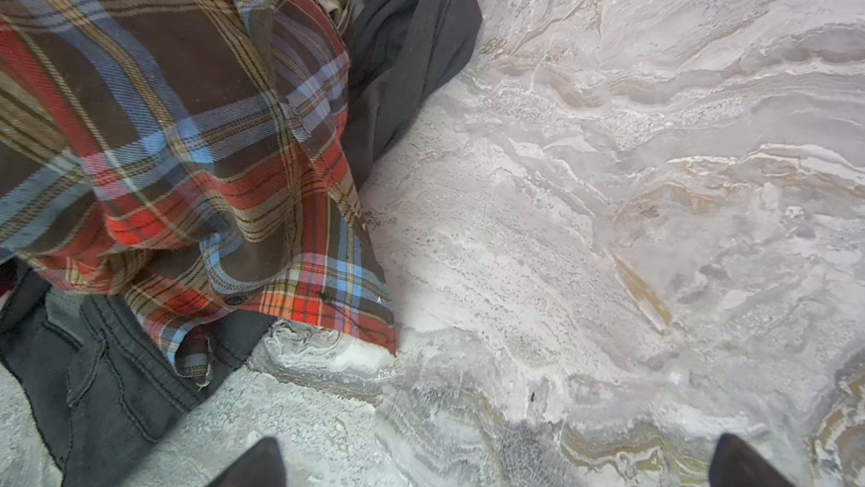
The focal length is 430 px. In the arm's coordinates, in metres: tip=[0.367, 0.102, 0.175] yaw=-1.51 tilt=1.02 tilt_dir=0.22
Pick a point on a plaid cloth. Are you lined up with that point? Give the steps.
Plaid cloth: at (111, 92)
Where the gripper would land if it went straight down: (562, 473)
Error right in the image ≈ -0.144 m
Error up in the image ≈ 0.118 m
Image right, in the arm's axes = (cos(yaw), sin(yaw)) = (cos(-1.51), sin(-1.51)) = (0.061, -0.998)
Image up, in the arm's axes = (-sin(yaw), cos(yaw)) = (0.998, 0.061)
Move = error right × image right + error up × image up = -0.144 × (0.061, -0.998) + 0.118 × (0.998, 0.061) = (0.109, 0.151) m
Target = tip + move = (0.367, 0.102) + (0.109, 0.151) = (0.476, 0.253) m
Distance to move = √(0.109² + 0.151²) = 0.186 m
Lined up (within 0.02 m)? 0.186 ≥ 0.02, so no
